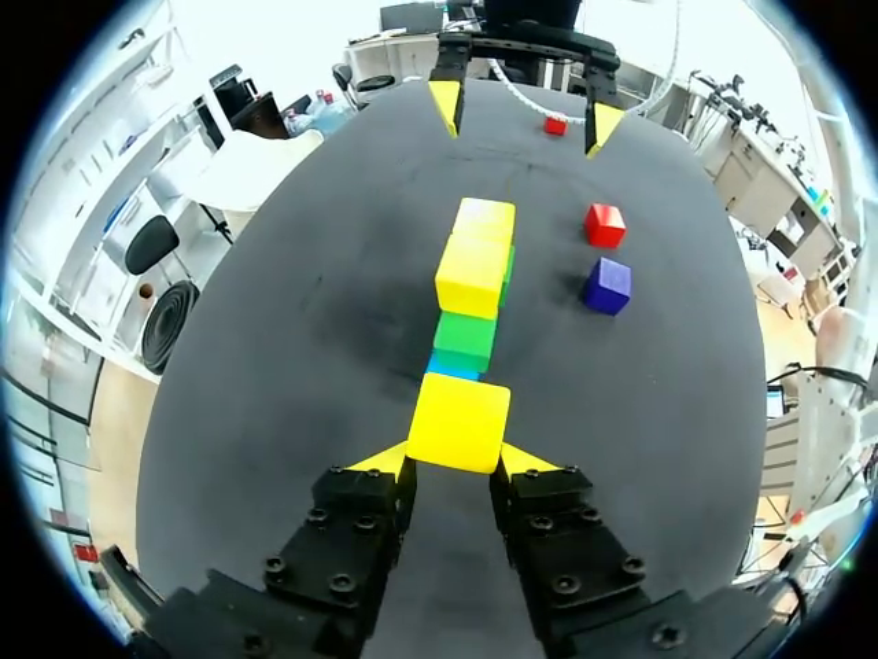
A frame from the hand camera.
Does hugging the left side of the frame give less or more clearance from the dark blue cube at 607,284 than hugging the right side?
(1) more
(2) less
1
Moving the red cube at 604,224 the least distance sideways to touch a side border, which border, right or left, would it touch?
(1) right
(2) left
1
If the yellow cube at 460,422 is ranked as less distant from the camera than the red cube at 604,224, is that ranking correct or wrong?
(1) correct
(2) wrong
1
As the camera sees it, on which side, right or left, is the dark blue cube at 607,284 free to be touched without a sideways swipe also catching the yellow cube at 460,422?
(1) right
(2) left
1
Measuring how far the red cube at 604,224 is from the yellow cube at 460,422, with the tape's end hooked on the yellow cube at 460,422, which way does the tape run across the photo: left or right?
(1) right
(2) left
1
Suppose one were moved onto the camera's line of sight to the other, both keeping their distances. Which of the red cube at 604,224 or the yellow cube at 460,422 would do the blocking?
(1) the red cube
(2) the yellow cube
2
